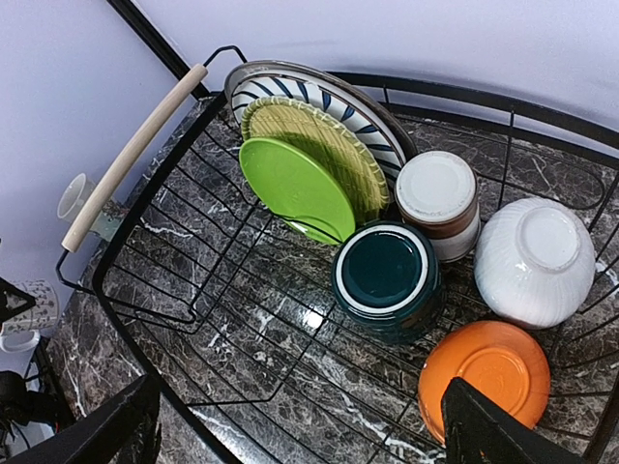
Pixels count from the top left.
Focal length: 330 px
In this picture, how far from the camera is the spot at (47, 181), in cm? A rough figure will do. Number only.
55
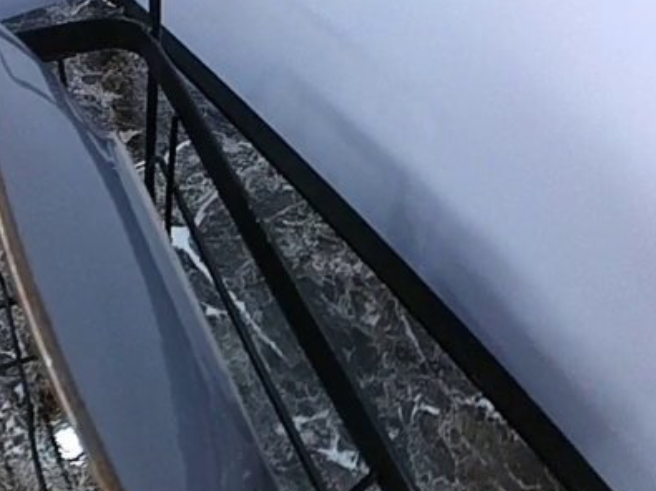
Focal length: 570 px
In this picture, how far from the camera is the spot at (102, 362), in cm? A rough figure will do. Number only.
7
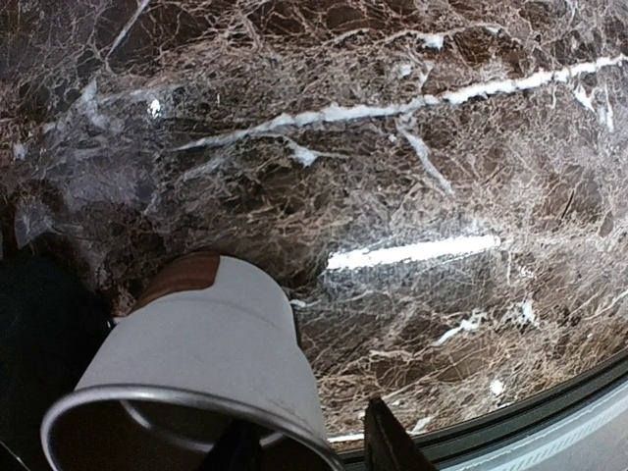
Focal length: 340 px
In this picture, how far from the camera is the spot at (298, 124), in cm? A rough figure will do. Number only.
12
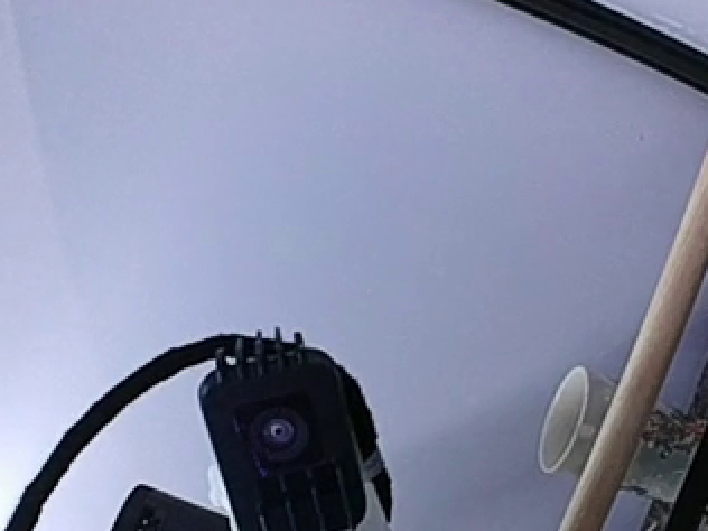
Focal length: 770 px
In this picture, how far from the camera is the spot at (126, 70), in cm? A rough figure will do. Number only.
74
